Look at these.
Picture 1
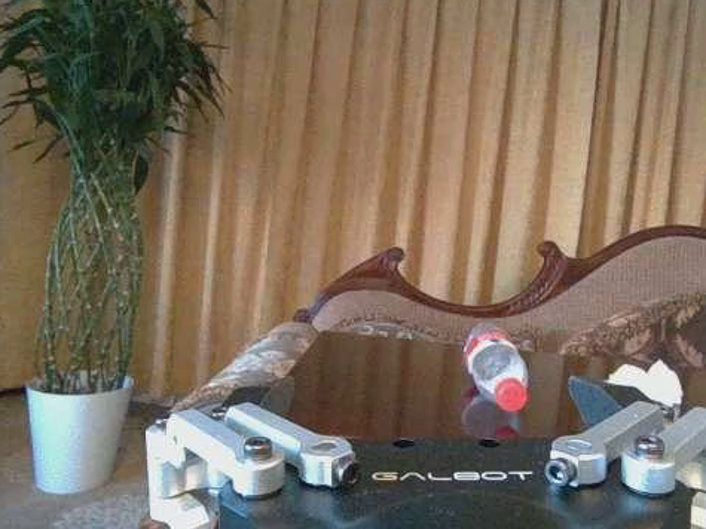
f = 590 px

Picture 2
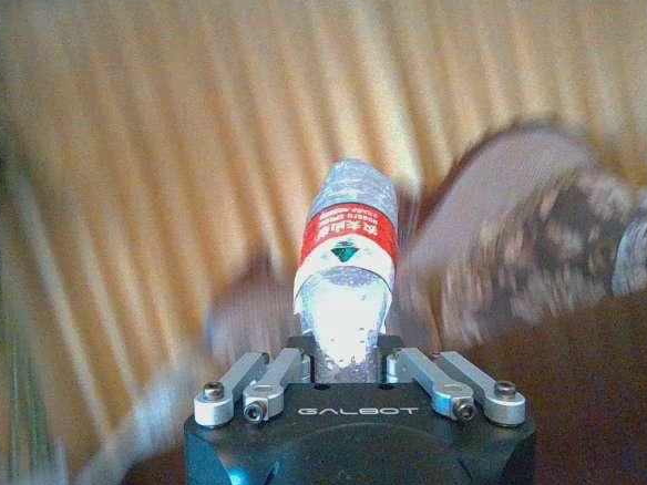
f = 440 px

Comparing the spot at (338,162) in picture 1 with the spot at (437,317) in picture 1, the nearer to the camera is the spot at (437,317) in picture 1.
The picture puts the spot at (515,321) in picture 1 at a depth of 2.05 m.
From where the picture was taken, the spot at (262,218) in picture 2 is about 1.81 m away.
